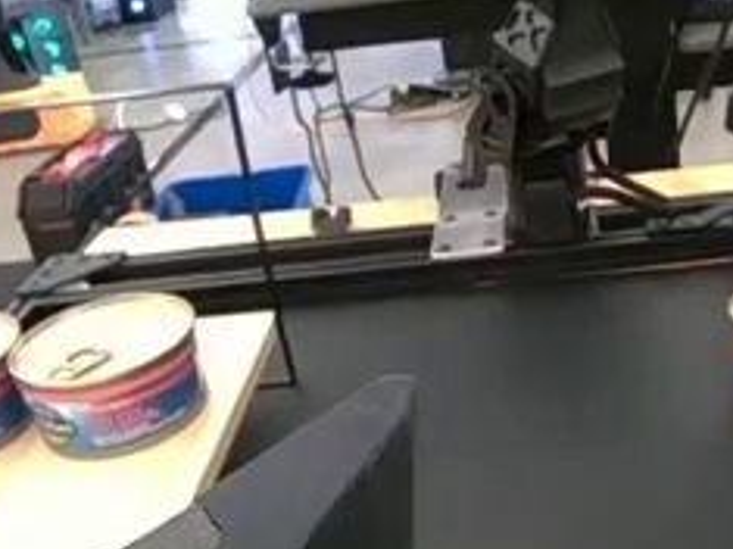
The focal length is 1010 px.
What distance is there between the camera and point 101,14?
4.778 meters

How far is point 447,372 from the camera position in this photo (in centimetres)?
58.8

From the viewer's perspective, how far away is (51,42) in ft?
14.003

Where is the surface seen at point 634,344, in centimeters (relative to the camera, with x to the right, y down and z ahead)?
(15.8, 4.1, 57.9)

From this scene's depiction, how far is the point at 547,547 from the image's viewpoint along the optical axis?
0.438m

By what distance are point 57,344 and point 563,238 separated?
332 millimetres

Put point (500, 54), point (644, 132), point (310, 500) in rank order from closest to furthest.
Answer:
point (310, 500) → point (500, 54) → point (644, 132)

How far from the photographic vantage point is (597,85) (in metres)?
0.615

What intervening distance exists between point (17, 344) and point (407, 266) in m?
0.268

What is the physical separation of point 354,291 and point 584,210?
169 mm

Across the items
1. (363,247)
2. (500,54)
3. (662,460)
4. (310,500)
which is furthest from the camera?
(363,247)

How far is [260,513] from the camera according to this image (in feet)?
0.247

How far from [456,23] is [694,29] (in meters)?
0.241

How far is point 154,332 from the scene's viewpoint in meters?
0.506

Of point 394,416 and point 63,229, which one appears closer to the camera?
point 394,416

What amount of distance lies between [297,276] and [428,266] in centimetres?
9.4

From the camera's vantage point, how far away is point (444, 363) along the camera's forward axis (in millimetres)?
600

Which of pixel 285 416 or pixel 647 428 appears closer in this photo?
pixel 647 428

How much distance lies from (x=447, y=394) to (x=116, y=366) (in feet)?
0.593

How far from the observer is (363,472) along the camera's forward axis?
83 millimetres

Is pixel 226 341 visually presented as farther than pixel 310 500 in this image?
Yes

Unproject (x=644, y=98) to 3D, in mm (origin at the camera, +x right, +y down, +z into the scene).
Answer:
(283, -179, 999)

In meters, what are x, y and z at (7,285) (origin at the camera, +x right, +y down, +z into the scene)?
(-1.004, 0.030, 3.051)
